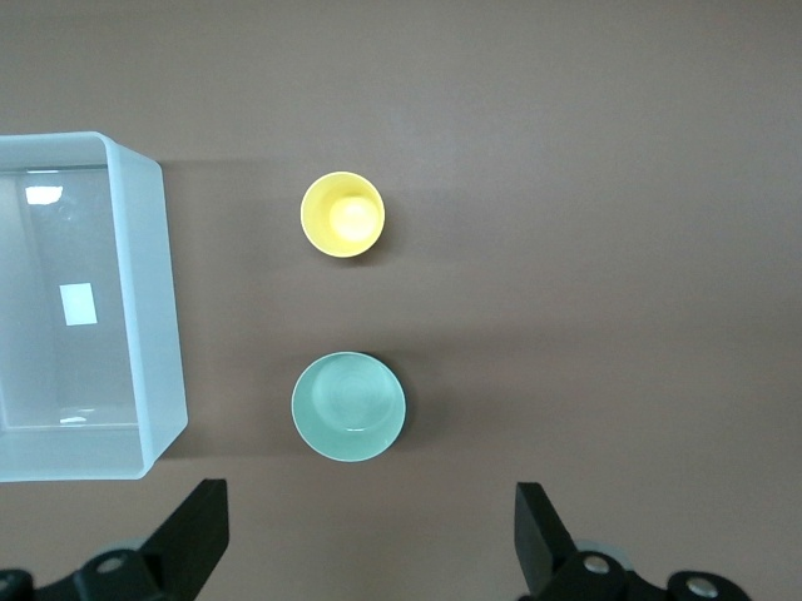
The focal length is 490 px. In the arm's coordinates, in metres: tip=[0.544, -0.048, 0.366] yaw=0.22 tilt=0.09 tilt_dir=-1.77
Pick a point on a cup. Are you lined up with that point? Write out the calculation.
Cup: at (342, 214)
Spot straight below the gripper: (408, 303)
Gap right in the picture ≈ -0.068 m
Gap up in the picture ≈ 0.097 m
Picture right, in the arm's axes = (cos(yaw), sin(yaw)) = (cos(0.22), sin(0.22)) = (0.976, 0.218)
Picture up, in the arm's axes = (-sin(yaw), cos(yaw)) = (-0.218, 0.976)
Move = gap right × picture right + gap up × picture up = -0.068 × (0.976, 0.218) + 0.097 × (-0.218, 0.976) = (-0.088, 0.080) m
New position = tip + move = (0.544, -0.048) + (-0.088, 0.080) = (0.456, 0.032) m
Length of the move = √((-0.088)² + 0.080²) = 0.119 m
Lined up (within 0.02 m)? 0.119 ≥ 0.02, so no
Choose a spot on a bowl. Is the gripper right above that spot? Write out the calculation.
Bowl: at (350, 407)
Spot straight below the gripper: (408, 303)
Gap right in the picture ≈ -0.069 m
Gap up in the picture ≈ -0.122 m
Picture right, in the arm's axes = (cos(yaw), sin(yaw)) = (cos(0.22), sin(0.22)) = (0.976, 0.218)
Picture up, in the arm's axes = (-sin(yaw), cos(yaw)) = (-0.218, 0.976)
Move = gap right × picture right + gap up × picture up = -0.069 × (0.976, 0.218) + (-0.122) × (-0.218, 0.976) = (-0.041, -0.134) m
New position = tip + move = (0.544, -0.048) + (-0.041, -0.134) = (0.503, -0.182) m
Length of the move = √((-0.041)² + (-0.134)²) = 0.140 m
Lined up (within 0.02 m)? 0.140 ≥ 0.02, so no
